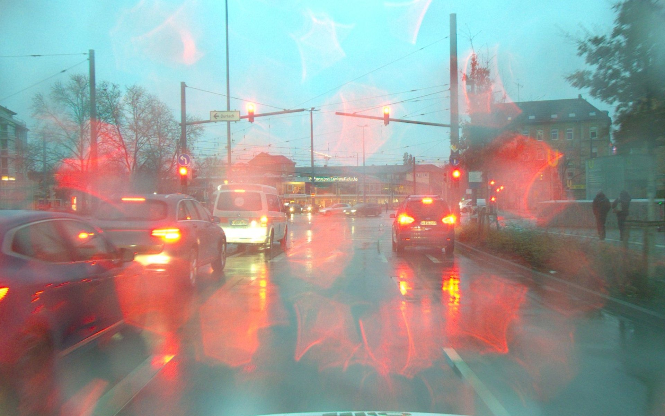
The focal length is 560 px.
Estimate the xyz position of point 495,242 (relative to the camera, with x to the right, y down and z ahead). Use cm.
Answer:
(487, 110, 1728)

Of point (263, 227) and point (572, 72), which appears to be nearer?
point (572, 72)

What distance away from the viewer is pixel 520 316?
776 centimetres

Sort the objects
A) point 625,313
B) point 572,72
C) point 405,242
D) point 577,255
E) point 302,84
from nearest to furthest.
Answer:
point 625,313
point 572,72
point 577,255
point 405,242
point 302,84

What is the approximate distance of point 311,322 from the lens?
7514mm

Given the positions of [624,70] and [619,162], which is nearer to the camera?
[624,70]

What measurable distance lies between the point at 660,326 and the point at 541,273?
4562 mm

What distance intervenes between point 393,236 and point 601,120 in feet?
29.2

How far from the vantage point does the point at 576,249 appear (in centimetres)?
1143

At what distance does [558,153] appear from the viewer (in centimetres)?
3440

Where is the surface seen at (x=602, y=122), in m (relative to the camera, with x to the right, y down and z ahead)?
(4.40, -1.29, 9.30)

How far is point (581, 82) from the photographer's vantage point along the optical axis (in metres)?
9.94

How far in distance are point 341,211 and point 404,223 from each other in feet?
164

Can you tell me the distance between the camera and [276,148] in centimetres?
2860

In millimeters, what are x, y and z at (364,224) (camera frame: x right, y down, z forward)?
(848, 598, 17524)

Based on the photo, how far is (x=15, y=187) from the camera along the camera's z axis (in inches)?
2404

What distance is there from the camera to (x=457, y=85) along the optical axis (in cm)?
2874

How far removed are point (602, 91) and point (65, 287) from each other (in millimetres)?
9010

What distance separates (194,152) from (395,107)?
10474 millimetres

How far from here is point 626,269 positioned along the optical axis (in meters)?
9.58

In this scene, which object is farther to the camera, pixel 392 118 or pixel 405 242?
pixel 392 118

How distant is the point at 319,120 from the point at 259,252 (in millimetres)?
12543

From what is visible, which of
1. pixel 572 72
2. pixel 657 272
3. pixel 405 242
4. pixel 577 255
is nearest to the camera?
pixel 657 272
